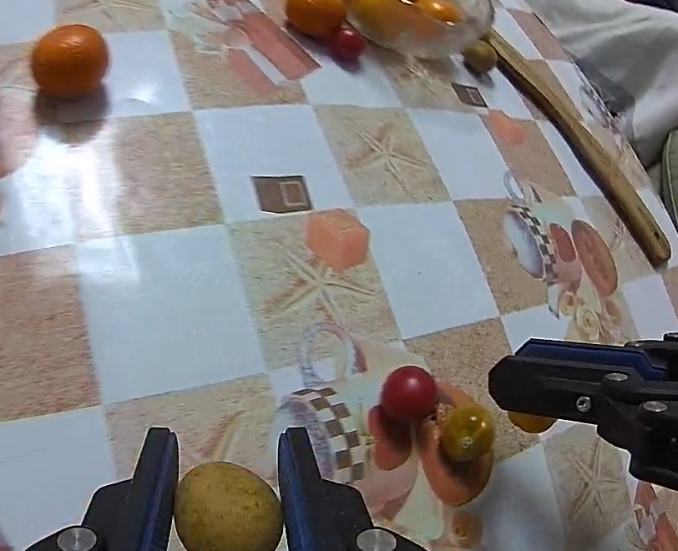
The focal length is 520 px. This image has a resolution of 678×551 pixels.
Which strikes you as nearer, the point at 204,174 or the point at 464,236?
the point at 204,174

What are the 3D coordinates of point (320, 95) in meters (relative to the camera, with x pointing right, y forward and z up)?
(-0.007, 0.273, 0.099)

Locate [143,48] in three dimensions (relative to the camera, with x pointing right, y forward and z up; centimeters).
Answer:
(-9.9, 24.4, 12.5)

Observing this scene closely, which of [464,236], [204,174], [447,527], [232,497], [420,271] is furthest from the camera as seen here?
[464,236]

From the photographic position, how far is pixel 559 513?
0.222m

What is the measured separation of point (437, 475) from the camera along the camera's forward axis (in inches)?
8.04

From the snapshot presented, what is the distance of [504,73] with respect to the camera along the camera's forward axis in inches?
14.66

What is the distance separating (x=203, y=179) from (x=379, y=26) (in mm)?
159

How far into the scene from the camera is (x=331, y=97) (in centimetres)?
27.6

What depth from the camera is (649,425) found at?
107 mm

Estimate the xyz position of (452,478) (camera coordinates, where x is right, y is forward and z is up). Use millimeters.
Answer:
(52, 206, -85)

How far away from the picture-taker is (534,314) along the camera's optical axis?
0.266m

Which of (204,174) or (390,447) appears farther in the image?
(204,174)

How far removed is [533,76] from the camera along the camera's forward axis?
368mm

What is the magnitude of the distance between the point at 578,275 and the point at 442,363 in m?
0.130

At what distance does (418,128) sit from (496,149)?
60mm

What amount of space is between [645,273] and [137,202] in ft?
1.123

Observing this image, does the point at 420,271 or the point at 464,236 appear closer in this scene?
the point at 420,271

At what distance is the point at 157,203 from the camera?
0.207 meters

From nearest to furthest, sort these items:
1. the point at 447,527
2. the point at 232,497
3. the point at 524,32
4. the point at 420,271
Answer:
1. the point at 232,497
2. the point at 447,527
3. the point at 420,271
4. the point at 524,32

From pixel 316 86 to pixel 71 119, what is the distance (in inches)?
5.27

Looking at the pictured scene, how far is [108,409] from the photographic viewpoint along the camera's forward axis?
6.44 inches
